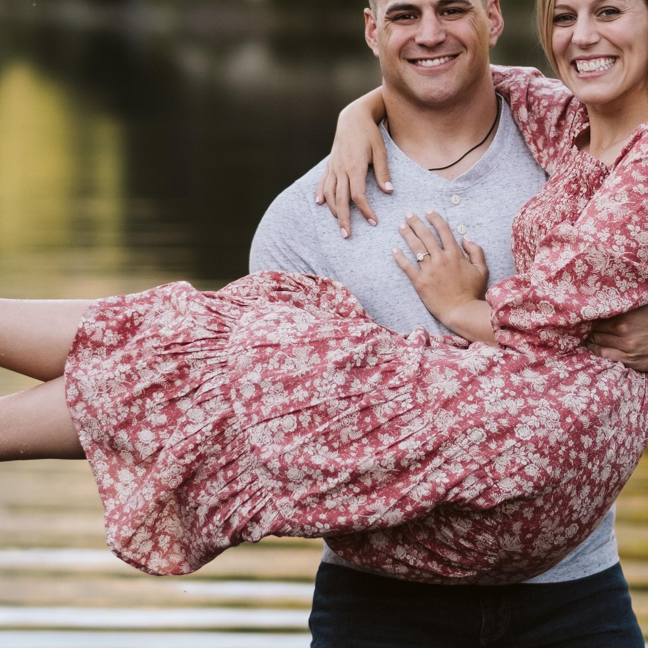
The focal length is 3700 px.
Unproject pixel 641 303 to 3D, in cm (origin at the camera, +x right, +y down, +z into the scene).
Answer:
(50, -3, 587)

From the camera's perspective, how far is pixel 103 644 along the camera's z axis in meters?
9.86

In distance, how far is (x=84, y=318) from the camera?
6.02m

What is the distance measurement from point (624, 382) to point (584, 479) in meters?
0.22

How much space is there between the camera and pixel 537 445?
18.6ft

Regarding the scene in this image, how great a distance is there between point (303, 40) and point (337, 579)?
2630 inches

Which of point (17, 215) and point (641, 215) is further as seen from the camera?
point (17, 215)

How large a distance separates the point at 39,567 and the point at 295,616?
3.92 ft

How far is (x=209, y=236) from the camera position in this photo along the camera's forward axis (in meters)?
23.8

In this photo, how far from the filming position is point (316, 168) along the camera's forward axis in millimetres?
6745

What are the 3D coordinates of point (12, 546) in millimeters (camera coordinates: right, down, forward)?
(-976, 698, 11601)

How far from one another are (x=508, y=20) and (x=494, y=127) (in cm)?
5785

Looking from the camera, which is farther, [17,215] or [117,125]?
[117,125]

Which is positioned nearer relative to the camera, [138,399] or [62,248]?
[138,399]

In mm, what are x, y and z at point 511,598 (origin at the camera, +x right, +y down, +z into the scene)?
(309, 452, 6104)

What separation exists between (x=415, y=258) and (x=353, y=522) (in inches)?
26.8

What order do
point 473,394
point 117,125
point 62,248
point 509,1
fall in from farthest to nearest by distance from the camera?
point 509,1, point 117,125, point 62,248, point 473,394

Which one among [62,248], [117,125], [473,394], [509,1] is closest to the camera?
[473,394]

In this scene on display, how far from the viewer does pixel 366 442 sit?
5759 mm

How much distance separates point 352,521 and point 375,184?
97 cm

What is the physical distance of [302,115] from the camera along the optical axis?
40363mm

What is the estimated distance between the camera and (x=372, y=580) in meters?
6.19

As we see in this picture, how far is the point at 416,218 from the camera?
6.29m
